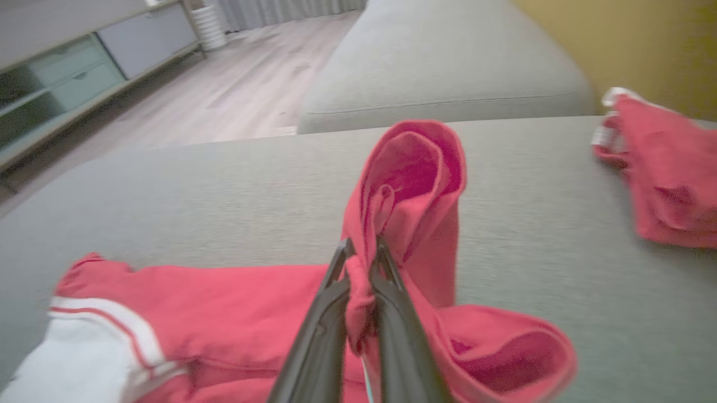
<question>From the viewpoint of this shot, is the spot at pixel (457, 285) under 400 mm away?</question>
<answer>yes</answer>
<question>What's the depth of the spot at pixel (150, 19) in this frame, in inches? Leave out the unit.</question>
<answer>77.7</answer>
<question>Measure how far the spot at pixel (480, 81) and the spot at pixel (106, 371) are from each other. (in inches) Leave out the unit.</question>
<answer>23.0</answer>
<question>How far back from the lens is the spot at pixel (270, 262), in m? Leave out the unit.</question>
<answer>0.223</answer>
